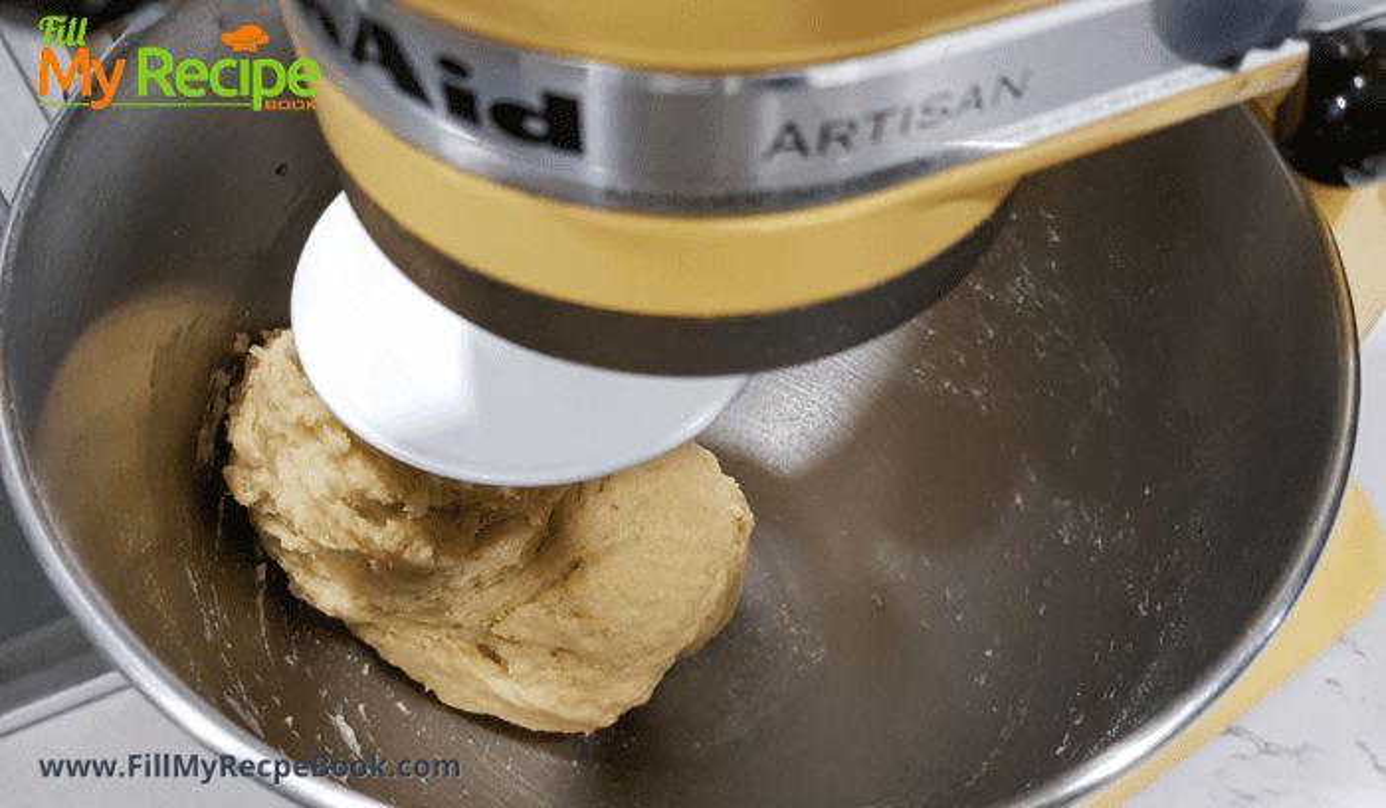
What's the spatial distance between the ball of dough at 490,557 and the black trim band on mixer at 668,331, in cm? No need to be exact. Format: JSON
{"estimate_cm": 16}
What's the spatial distance between pixel 608,206 and pixel 832,656, in cm? No need to be exact. Format: JSON
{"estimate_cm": 22}
What's the spatial distance between pixel 715,331 and pixel 589,96, in cm? No need to be exact. Format: JSON
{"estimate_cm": 4}
Ranking the ball of dough and the black trim band on mixer by distance from the camera, which comes out farther? Format: JSON
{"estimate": "ball of dough"}
How far is pixel 832,656 from where the picture was taken, in cm? No need to be exact. Format: JSON
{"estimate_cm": 42}
